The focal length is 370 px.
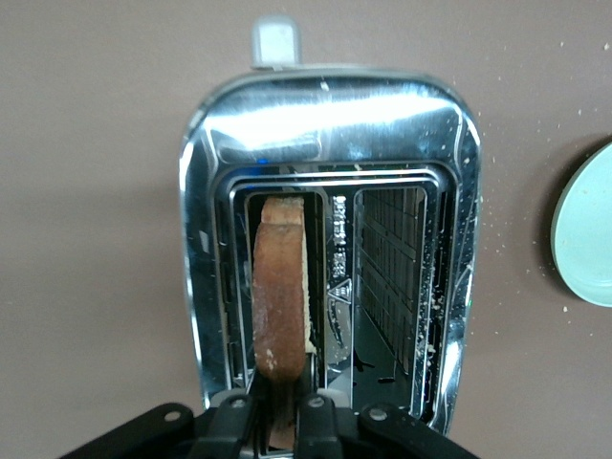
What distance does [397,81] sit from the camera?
158 mm

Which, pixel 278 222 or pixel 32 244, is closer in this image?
pixel 278 222

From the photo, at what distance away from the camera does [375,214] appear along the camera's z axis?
0.629ft

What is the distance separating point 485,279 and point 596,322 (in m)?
0.169

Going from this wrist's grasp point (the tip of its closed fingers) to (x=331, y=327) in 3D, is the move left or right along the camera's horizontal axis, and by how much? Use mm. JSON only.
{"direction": "right", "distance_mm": 22}

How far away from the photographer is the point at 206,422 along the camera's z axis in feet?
0.371

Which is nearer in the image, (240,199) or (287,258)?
(287,258)

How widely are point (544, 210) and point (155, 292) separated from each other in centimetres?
40.9

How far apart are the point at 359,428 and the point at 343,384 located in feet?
0.299

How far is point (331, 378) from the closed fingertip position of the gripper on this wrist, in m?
0.042

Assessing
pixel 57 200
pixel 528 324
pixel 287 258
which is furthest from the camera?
pixel 528 324

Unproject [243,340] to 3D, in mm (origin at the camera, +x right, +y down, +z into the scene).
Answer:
(-32, 52, 178)

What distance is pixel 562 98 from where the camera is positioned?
1.187 feet

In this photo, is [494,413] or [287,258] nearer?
[287,258]

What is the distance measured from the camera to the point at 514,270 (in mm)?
407

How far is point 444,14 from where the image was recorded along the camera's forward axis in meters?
0.326

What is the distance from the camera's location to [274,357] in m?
0.128

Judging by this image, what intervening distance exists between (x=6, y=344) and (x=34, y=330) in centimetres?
3.0

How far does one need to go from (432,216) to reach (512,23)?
274mm

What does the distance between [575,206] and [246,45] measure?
0.366 metres

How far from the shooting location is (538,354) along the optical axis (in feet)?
1.459

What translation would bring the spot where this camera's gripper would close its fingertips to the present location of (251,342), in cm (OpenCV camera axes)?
(-1.8, -0.9, 1.5)

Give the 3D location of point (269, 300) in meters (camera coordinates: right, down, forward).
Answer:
(-0.013, 0.022, 0.124)

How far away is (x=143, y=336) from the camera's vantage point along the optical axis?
36.6cm

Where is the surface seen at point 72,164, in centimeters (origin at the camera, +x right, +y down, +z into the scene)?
(-20.3, -5.9, 31.5)

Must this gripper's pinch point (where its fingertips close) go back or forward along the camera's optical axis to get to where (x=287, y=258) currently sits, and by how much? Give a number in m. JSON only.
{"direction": "back", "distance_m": 0.039}

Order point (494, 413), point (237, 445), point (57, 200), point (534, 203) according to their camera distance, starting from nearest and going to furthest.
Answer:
1. point (237, 445)
2. point (57, 200)
3. point (534, 203)
4. point (494, 413)
